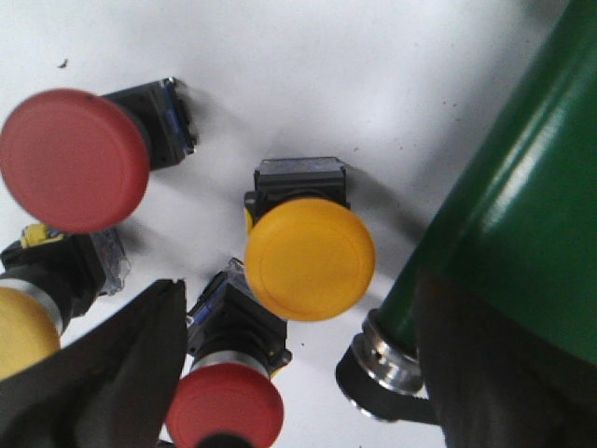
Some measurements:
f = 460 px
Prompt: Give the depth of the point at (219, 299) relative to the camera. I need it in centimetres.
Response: 18.5 centimetres, roughly.

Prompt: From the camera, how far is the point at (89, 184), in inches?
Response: Maybe 4.8 inches.

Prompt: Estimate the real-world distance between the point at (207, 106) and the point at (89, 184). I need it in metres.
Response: 0.080 metres

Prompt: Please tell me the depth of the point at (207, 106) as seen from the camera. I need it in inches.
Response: Looks like 7.5 inches.

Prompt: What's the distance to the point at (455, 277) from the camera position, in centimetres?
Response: Estimated at 14.1 centimetres.

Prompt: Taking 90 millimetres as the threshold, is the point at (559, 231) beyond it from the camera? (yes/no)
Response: yes

